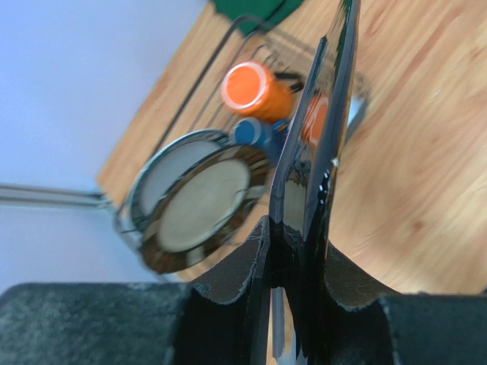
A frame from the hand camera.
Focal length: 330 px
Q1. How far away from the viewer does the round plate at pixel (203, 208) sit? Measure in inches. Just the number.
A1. 18.6

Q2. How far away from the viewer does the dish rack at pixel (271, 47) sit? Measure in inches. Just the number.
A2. 23.9

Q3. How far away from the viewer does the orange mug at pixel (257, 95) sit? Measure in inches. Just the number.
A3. 18.9

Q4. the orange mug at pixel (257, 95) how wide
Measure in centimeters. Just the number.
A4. 7.4

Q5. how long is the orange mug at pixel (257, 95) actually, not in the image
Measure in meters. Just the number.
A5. 0.115

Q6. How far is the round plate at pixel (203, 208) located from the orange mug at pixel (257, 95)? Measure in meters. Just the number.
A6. 0.181

